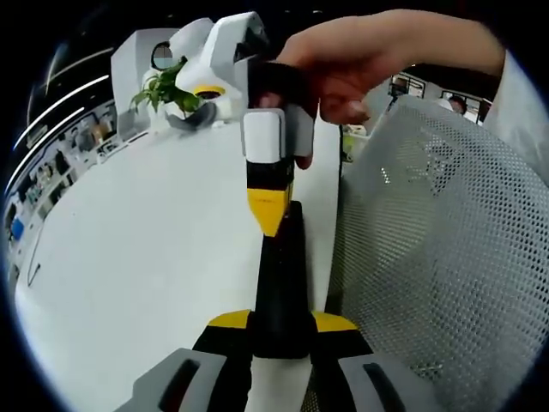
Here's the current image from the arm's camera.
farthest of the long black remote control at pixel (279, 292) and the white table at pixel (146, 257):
The white table
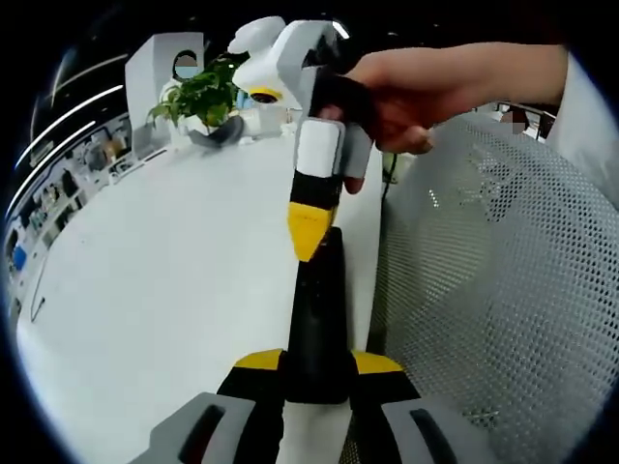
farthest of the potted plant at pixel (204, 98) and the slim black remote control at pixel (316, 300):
The potted plant
